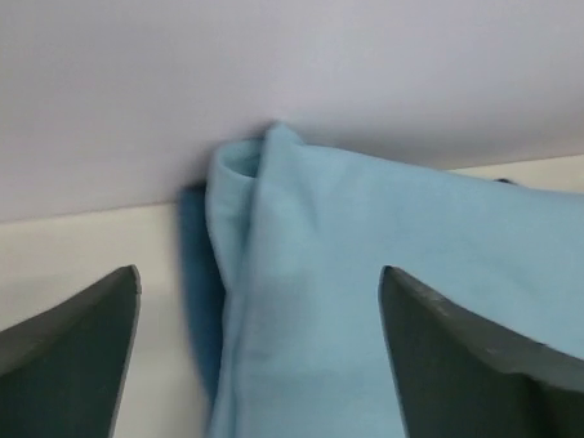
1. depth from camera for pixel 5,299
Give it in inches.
8.4 inches
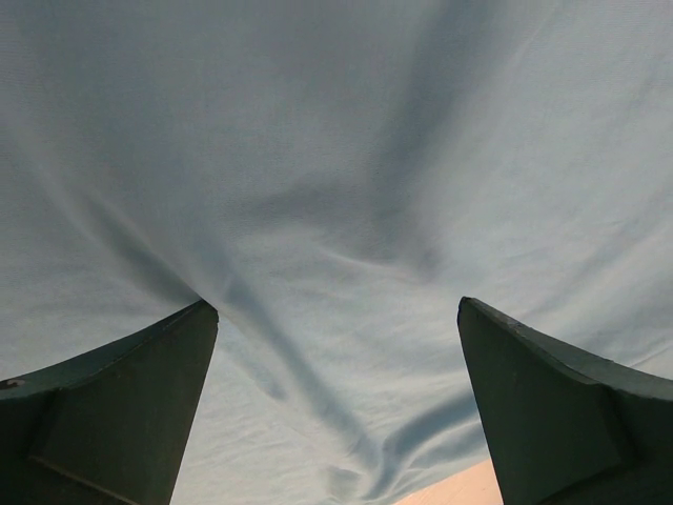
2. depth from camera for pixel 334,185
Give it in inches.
5.2 inches
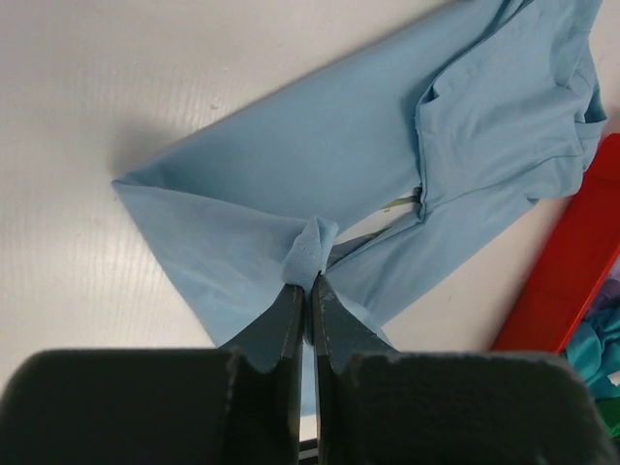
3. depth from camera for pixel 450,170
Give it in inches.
13.7 inches
